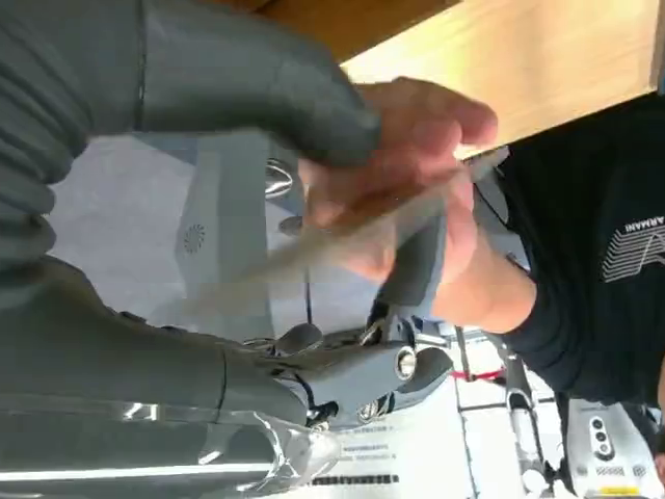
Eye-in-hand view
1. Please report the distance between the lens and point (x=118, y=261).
2.76 metres
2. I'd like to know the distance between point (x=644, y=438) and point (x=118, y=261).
2.73 metres
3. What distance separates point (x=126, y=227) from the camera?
2.38 metres
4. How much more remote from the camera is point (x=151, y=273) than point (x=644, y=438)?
1.57 metres
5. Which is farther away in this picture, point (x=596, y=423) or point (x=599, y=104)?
Point (x=596, y=423)
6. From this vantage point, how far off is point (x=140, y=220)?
2.34 metres
